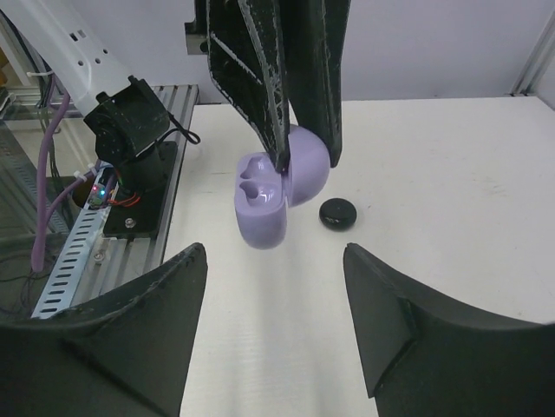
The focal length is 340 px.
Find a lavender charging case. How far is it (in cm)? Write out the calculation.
Position in the image: (263, 190)
Endpoints: (239, 228), (312, 133)
Size in pixels = √((312 − 239)² + (228 − 133)²) = 120 px
Real size ≈ 4.9 cm
Depth = focal length × real size / size in pixels = 340 × 4.9 / 120 = 13.9 cm
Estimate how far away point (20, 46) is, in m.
0.614
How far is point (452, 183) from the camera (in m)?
0.505
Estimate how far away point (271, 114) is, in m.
0.136
